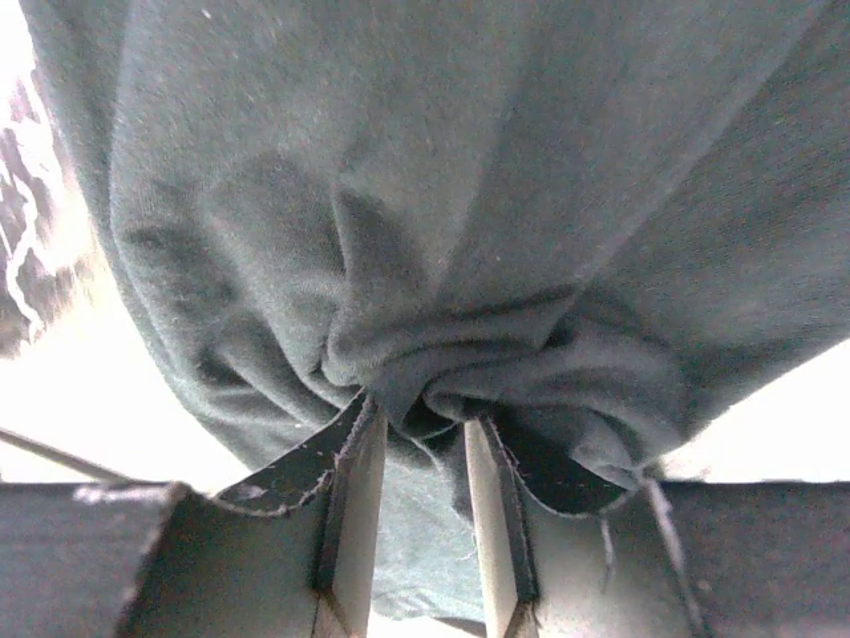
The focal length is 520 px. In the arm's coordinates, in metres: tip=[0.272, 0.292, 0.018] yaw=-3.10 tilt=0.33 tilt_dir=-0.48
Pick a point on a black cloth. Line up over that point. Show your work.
Black cloth: pixel (555, 215)
Spot straight below the gripper: (424, 392)
Gap right in the picture ≈ 0.029 m
Gap up in the picture ≈ 0.063 m
Picture right, in the arm's axes = (cos(yaw), sin(yaw)) = (cos(-3.10), sin(-3.10)) = (-0.999, -0.042)
Picture up, in the arm's axes = (-sin(yaw), cos(yaw)) = (0.042, -0.999)
Move = gap right × picture right + gap up × picture up = 0.029 × (-0.999, -0.042) + 0.063 × (0.042, -0.999) = (-0.026, -0.064) m
Target = tip + move = (0.272, 0.292) + (-0.026, -0.064) = (0.246, 0.228) m
Distance to move = √((-0.026)² + (-0.064)²) = 0.069 m
Already lined up (within 0.02 m)? 0.069 ≥ 0.02, so no
